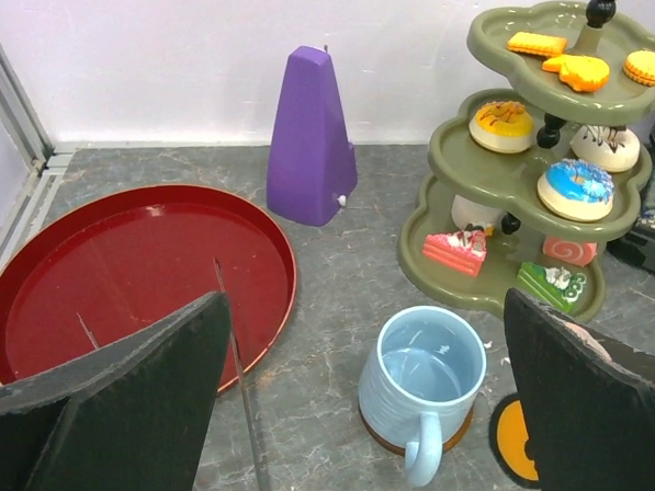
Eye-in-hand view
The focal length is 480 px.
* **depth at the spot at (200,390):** 4.9 in
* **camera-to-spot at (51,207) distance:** 24.2 in
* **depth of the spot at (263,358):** 18.9 in
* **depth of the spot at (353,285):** 21.3 in
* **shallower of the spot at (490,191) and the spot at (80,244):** The spot at (490,191)
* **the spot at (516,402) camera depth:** 17.6 in
